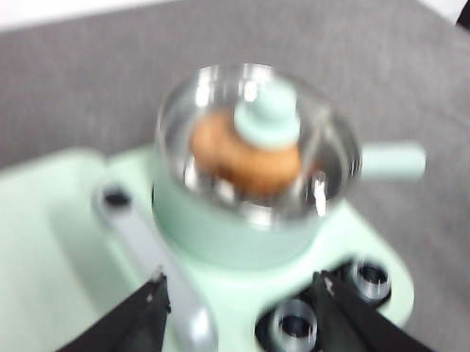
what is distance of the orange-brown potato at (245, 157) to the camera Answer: 32.4 cm
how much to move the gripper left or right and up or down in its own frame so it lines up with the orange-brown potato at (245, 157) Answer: 0.2 cm to the right, then 2.4 cm down
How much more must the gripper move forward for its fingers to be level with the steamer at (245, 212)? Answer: 14.8 cm
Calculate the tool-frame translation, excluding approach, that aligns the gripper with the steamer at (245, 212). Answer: 0.1 cm to the right, then 4.4 cm down
